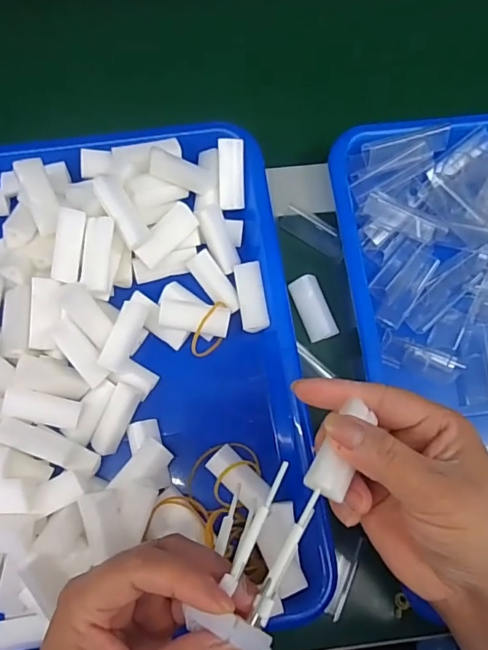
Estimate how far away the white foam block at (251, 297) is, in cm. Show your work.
Edges: (245, 262), (257, 332)
True size ≈ 4.9 cm
Apparent size = √((257 − 245)² + (332 − 262)²) = 71 px
Focal length ≈ 480 px
Depth = focal length × true size / apparent size = 480 × 4.9 / 71 = 33.1 cm
